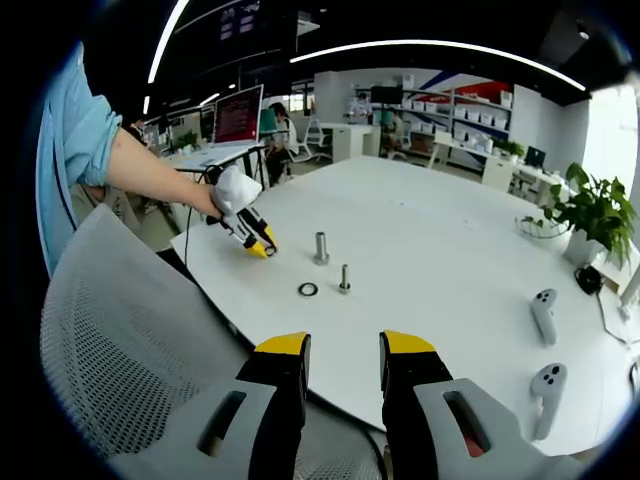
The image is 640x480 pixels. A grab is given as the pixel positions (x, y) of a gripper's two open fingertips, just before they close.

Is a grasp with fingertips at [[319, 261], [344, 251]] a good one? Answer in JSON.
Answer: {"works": false, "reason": "misses"}

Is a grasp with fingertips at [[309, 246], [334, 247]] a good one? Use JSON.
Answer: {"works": true}

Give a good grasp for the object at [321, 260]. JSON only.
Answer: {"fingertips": [[309, 252], [332, 242]]}

